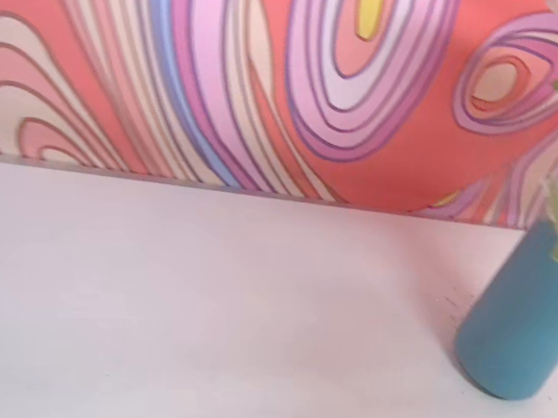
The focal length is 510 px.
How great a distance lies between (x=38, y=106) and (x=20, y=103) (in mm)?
12

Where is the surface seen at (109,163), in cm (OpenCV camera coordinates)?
(-15.8, -3.8, 58.7)

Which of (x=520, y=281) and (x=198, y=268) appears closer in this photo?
(x=520, y=281)

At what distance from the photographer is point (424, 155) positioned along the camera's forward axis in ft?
2.18

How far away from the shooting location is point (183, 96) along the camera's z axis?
56.7cm

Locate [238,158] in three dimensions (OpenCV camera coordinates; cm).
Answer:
(-3.6, -5.0, 61.3)

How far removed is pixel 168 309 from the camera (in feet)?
1.41

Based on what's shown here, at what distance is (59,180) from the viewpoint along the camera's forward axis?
52.8 centimetres

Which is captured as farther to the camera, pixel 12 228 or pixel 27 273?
pixel 12 228

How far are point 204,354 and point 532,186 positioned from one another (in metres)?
0.57

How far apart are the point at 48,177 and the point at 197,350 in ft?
0.72

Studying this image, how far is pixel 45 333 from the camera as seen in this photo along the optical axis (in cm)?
38.8

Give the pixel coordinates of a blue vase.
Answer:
[521,321]

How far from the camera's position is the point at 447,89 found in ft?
2.04

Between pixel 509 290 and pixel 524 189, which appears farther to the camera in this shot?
pixel 524 189

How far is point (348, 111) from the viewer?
611 mm

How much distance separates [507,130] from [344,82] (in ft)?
0.82

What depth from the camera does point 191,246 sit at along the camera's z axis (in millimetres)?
499
